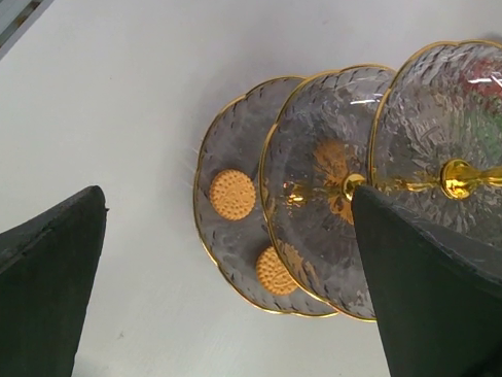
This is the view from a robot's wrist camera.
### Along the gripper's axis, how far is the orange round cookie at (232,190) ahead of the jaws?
Around 162 millimeters to go.

